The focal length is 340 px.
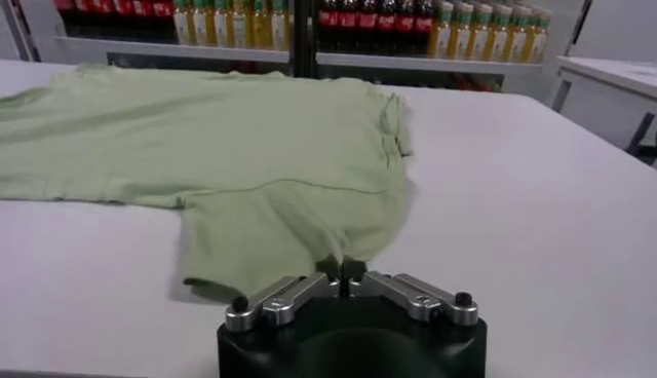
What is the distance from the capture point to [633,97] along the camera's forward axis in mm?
862

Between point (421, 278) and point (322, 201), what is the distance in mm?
106

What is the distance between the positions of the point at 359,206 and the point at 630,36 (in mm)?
2320

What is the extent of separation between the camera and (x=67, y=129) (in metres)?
0.394

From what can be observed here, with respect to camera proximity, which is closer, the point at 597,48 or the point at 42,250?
the point at 42,250

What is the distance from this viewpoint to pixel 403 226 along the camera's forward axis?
29.0 cm

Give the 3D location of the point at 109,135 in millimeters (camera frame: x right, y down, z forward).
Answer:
(-262, -70, 398)

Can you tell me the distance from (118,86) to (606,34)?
225.7 centimetres

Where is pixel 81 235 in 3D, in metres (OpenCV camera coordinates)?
(-0.191, 0.032, 0.257)

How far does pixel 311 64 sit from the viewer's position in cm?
125.7

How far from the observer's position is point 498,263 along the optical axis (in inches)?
10.16

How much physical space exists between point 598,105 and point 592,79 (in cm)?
133.5

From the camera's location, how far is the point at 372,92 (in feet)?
1.892

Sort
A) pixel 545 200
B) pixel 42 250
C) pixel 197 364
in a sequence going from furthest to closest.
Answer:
pixel 545 200
pixel 42 250
pixel 197 364

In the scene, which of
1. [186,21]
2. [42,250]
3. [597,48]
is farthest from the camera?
[597,48]

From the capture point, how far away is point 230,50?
4.155 ft

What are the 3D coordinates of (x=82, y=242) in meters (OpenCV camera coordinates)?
(-0.185, 0.036, 0.251)

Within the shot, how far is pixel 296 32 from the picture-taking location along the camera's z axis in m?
1.166

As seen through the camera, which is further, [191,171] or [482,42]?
[482,42]

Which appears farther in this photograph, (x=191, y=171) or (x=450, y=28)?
(x=450, y=28)

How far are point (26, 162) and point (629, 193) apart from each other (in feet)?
2.022

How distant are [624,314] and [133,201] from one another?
0.382m

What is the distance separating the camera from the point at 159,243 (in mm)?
255
